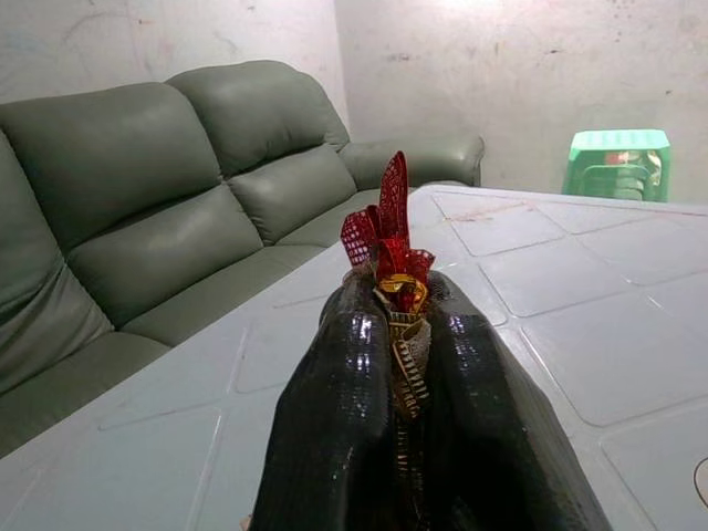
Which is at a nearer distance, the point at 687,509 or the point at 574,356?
the point at 687,509

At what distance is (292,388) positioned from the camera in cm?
6.3

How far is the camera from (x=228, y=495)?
9.97 inches

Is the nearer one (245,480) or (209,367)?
(245,480)

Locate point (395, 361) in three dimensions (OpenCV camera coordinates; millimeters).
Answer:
(7, 17, 72)

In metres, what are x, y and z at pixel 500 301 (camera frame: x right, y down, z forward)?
(0.133, 0.039, 0.402)

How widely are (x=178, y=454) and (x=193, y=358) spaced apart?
0.357 feet

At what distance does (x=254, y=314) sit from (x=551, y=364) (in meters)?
0.27

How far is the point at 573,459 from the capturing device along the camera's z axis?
6.1cm

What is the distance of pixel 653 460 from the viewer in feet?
0.78

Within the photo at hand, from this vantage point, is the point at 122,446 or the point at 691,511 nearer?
the point at 691,511

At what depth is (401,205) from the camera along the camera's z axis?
0.314ft

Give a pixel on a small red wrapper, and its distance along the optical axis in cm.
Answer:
(385, 238), 9.0 cm

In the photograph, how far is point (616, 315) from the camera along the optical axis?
0.36 meters

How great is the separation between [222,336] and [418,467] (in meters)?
0.37

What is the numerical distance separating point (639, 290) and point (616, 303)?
3.2cm

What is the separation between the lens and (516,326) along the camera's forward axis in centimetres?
36.5

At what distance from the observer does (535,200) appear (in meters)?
0.62
